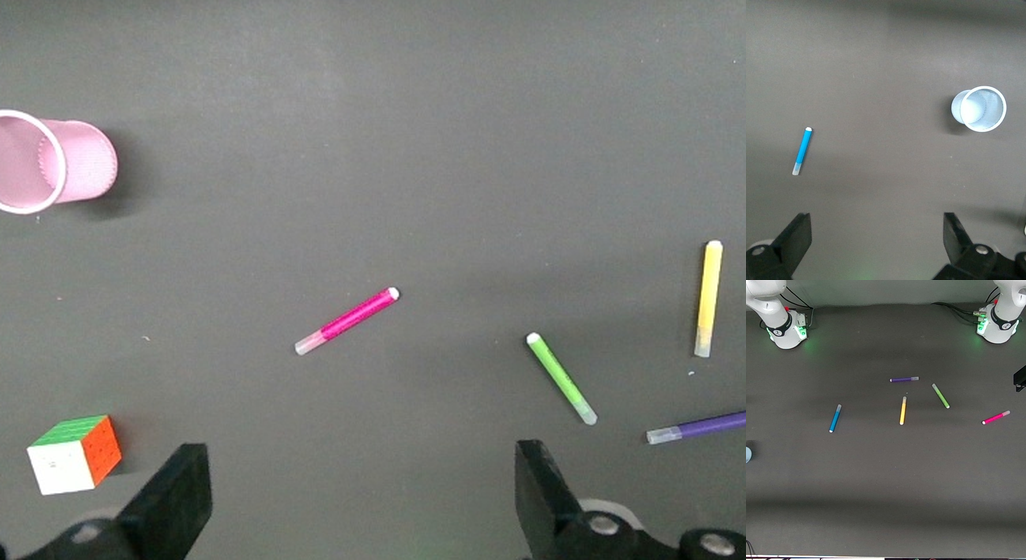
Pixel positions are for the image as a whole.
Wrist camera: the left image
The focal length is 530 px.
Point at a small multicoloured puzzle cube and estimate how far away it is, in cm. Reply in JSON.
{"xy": [75, 452], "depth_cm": 57.6}
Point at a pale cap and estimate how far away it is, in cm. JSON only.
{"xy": [312, 342], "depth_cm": 60.0}
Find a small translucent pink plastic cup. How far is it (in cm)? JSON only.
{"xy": [37, 162], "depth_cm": 54.5}
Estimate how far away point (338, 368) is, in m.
0.611
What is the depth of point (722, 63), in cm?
52.9
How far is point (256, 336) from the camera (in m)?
0.603
